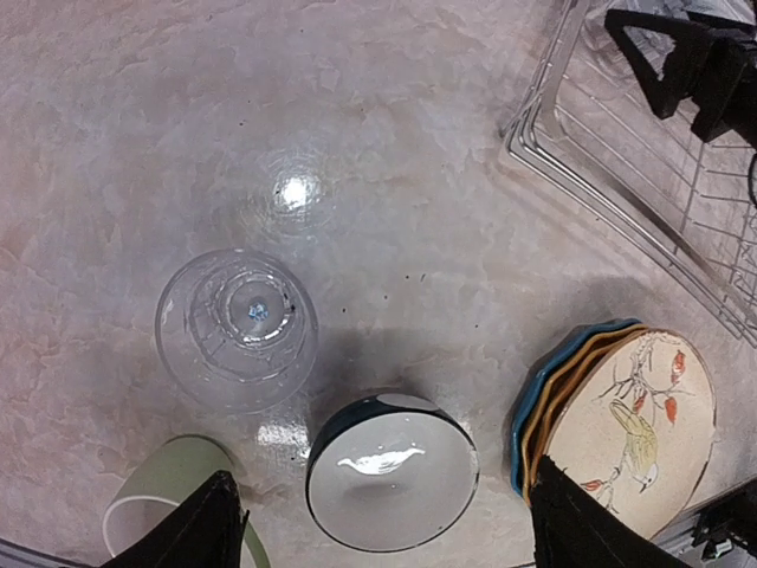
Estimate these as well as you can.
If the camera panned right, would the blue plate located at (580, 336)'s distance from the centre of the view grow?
No

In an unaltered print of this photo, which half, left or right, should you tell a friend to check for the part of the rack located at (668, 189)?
Right

